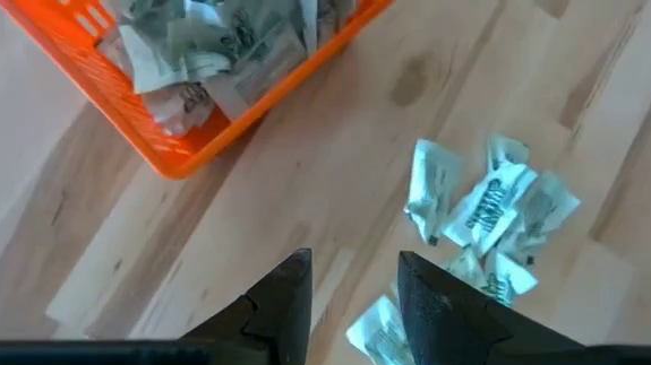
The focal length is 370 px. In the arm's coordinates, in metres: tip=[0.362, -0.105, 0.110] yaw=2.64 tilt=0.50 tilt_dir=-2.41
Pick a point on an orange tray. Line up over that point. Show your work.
Orange tray: at (66, 24)
Spot straight below the gripper: (311, 261)
Gap right in the image ~ -0.123 m
Gap up in the image ~ 0.112 m
Image right, in the arm's axes = (cos(yaw), sin(yaw)) = (cos(2.64), sin(2.64)) = (-0.877, 0.481)
Image up, in the arm's axes = (-sin(yaw), cos(yaw)) = (-0.481, -0.877)
Move = gap right * image right + gap up * image up = -0.123 * (-0.877, 0.481) + 0.112 * (-0.481, -0.877) = (0.054, -0.157) m
New position = tip + move = (0.362, -0.105) + (0.054, -0.157) = (0.416, -0.262) m
Distance to move = sqrt(0.054**2 + (-0.157)**2) = 0.166 m
Lined up before moving (within 0.02 m)? 0.166 >= 0.02, so no
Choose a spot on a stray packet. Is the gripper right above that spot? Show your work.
Stray packet: at (435, 162)
Spot straight below the gripper: (311, 261)
Gap right in the image ~ 0.075 m
Gap up in the image ~ 0.059 m
Image right, in the arm's axes = (cos(yaw), sin(yaw)) = (cos(2.64), sin(2.64)) = (-0.877, 0.481)
Image up, in the arm's axes = (-sin(yaw), cos(yaw)) = (-0.481, -0.877)
Move = gap right * image right + gap up * image up = 0.075 * (-0.877, 0.481) + 0.059 * (-0.481, -0.877) = (-0.094, -0.016) m
New position = tip + move = (0.362, -0.105) + (-0.094, -0.016) = (0.268, -0.121) m
Distance to move = sqrt((-0.094)**2 + (-0.016)**2) = 0.095 m
Lined up (within 0.02 m)? 0.095 >= 0.02, so no
